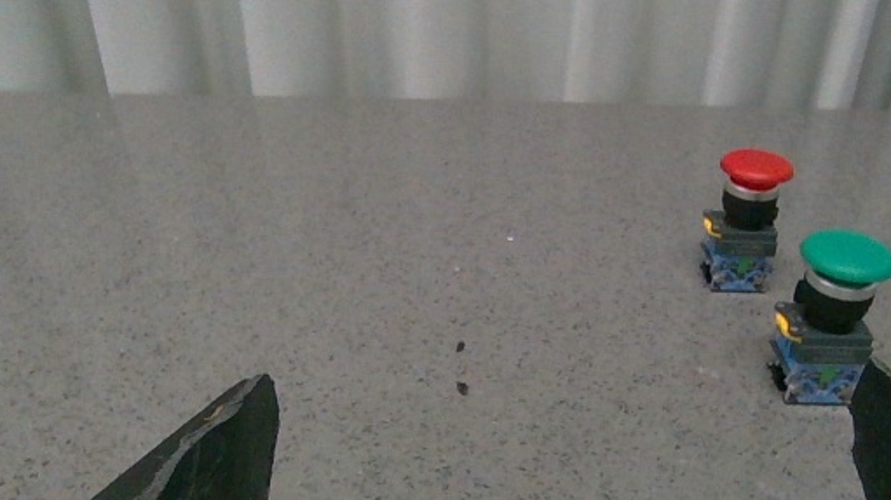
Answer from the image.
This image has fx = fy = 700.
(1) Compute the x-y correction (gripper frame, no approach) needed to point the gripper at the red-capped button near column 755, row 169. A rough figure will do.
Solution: 13 centimetres to the right and 8 centimetres down
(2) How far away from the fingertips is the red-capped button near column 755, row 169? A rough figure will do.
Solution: 31 centimetres
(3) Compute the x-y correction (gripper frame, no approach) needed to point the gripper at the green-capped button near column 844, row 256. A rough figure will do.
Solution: 14 centimetres to the right and 8 centimetres down
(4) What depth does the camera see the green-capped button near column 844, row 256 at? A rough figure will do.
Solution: 29 centimetres
